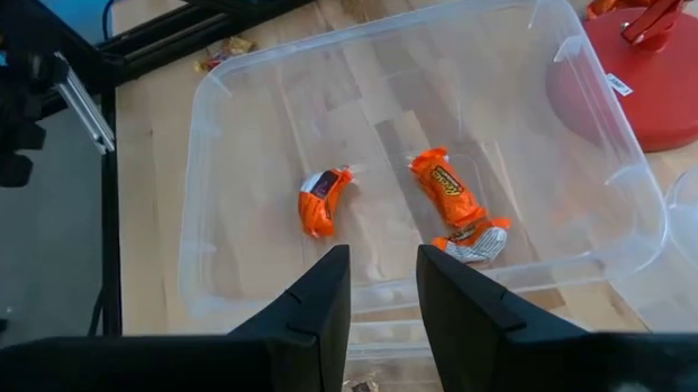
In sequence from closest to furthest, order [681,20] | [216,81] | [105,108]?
1. [216,81]
2. [681,20]
3. [105,108]

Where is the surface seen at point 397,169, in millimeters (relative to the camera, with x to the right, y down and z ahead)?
(49, -27, 368)

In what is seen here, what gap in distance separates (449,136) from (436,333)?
0.31 m

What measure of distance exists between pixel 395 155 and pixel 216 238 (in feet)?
0.68

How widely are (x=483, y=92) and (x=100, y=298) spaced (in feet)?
1.51

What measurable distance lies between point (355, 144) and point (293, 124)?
8.1 centimetres

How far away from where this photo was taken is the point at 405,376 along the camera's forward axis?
0.30 metres

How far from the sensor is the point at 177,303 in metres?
0.37

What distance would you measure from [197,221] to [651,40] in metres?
0.40

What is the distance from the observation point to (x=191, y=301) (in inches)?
8.08

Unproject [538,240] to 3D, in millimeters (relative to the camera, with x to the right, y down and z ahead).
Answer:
(165, 39, 312)

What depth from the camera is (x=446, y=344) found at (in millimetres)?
80

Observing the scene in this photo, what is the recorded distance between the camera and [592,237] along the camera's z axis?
0.996ft

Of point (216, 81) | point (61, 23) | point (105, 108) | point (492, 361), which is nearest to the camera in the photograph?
point (492, 361)

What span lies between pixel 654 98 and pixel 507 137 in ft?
0.40

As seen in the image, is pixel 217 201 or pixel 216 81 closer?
pixel 216 81

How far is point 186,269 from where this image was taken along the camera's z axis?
213mm

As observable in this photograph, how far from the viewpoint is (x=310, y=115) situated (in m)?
0.42

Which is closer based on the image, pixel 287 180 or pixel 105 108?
pixel 287 180

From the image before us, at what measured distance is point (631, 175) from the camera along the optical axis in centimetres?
17.6

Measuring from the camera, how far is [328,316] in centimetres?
6.5

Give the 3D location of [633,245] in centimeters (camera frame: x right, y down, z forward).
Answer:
(13.2, 2.3, 16.5)

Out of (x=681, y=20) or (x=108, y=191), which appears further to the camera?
(x=108, y=191)
